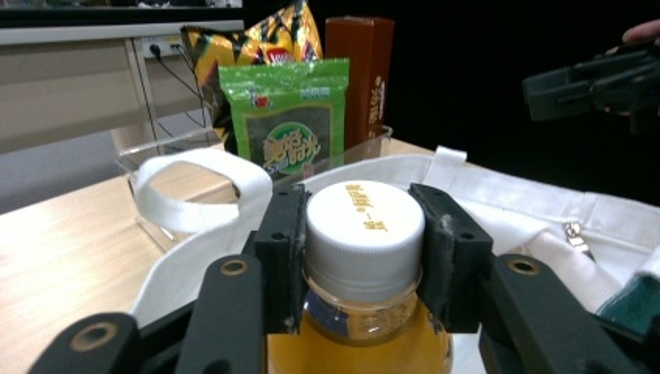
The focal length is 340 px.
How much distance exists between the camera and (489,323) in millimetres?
67

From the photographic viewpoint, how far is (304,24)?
0.370 meters

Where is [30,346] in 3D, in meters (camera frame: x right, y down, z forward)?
(-0.207, 0.110, 0.233)

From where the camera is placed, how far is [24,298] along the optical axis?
26.7 cm

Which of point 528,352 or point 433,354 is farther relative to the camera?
point 433,354

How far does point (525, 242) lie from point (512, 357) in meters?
0.198

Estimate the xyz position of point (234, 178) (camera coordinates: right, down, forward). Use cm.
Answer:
(-4.4, -0.4, 15.4)

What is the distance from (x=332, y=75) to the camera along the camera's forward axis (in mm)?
314

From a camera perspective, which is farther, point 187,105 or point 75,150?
point 75,150

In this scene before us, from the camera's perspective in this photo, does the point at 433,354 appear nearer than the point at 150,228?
Yes

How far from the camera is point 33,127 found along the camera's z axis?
3.933 ft

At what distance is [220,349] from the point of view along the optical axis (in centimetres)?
4.8

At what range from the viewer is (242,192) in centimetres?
15.5

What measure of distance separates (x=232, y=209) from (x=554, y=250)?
22.5cm

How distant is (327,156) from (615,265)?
0.813 feet

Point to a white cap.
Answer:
(363, 226)

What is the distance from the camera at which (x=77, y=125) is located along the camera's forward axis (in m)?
1.297

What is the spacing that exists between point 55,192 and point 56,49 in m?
0.698
